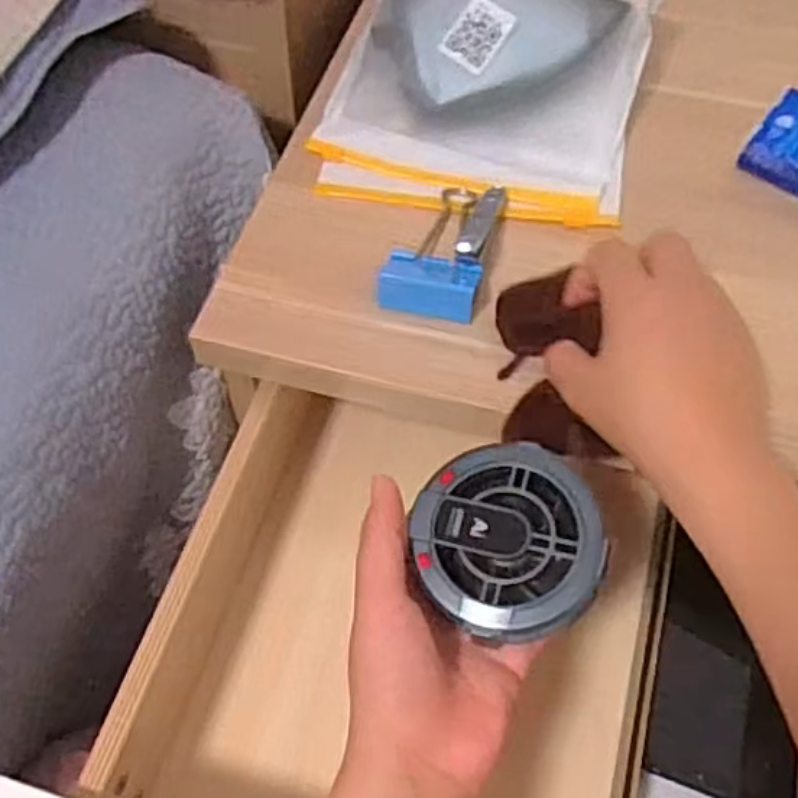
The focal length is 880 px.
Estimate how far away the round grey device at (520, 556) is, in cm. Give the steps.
Opposite edges: (408, 544), (609, 544)
True size ≈ 8.6 cm
Size in the image = 609 − 408 = 201 px
Distance = focal length × true size / size in the image = 880 × 8.6 / 201 = 37.7 cm
